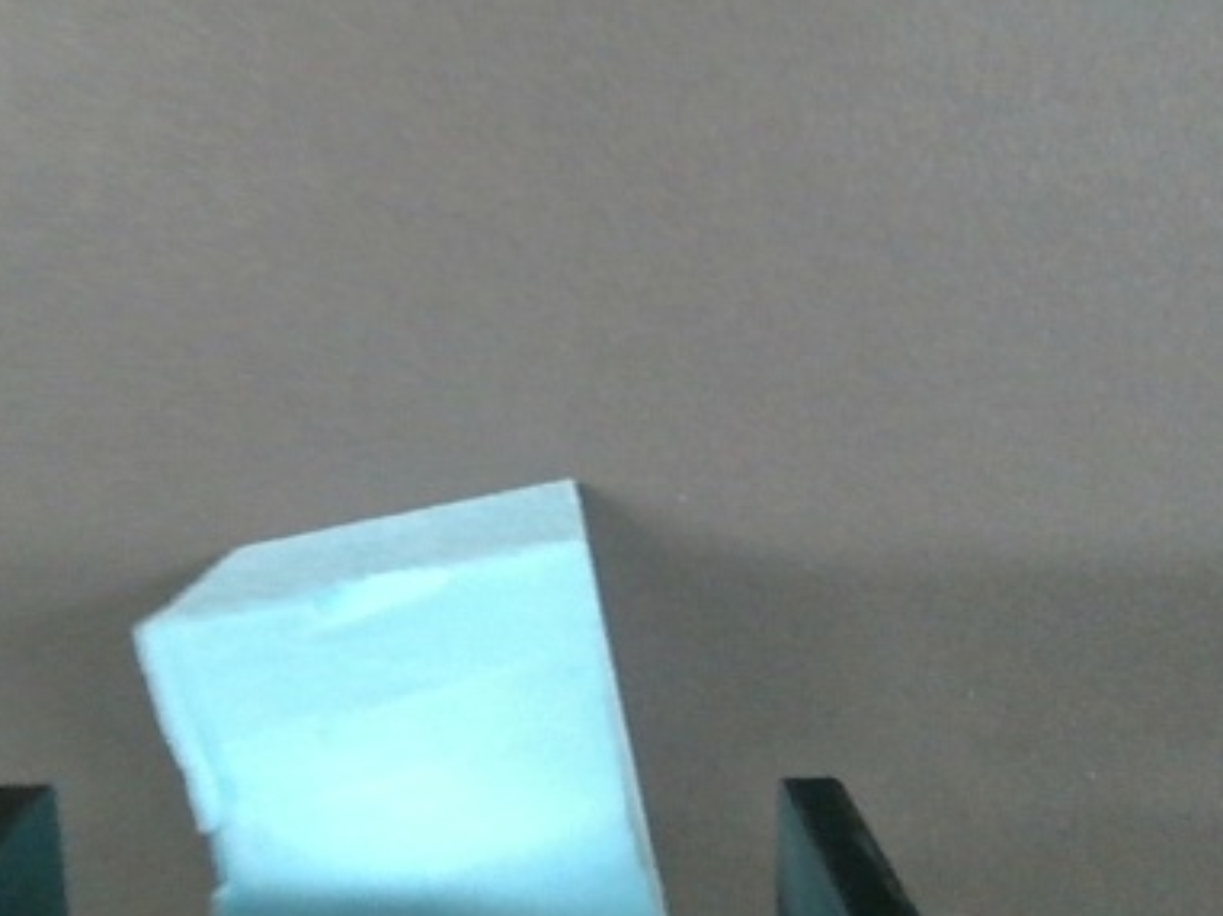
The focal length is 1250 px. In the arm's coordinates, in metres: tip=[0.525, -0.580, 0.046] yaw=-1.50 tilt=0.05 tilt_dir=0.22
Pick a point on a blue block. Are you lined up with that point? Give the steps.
Blue block: at (382, 693)
Where the gripper would land: (425, 864)
Gap right in the image ≈ -0.005 m
Gap up in the image ≈ 0.024 m
Image right, in the arm's axes = (cos(yaw), sin(yaw)) = (cos(-1.50), sin(-1.50)) = (0.071, -0.997)
Image up, in the arm's axes = (-sin(yaw), cos(yaw)) = (0.997, 0.071)
Move = gap right · image right + gap up · image up = -0.005 · (0.071, -0.997) + 0.024 · (0.997, 0.071) = (0.024, 0.007) m
Goal = tip + move = (0.525, -0.580) + (0.024, 0.007) = (0.549, -0.573) m
Length of the move = √(0.024² + 0.007²) = 0.025 m
Lined up (within 0.02 m)? 0.025 ≥ 0.02, so no
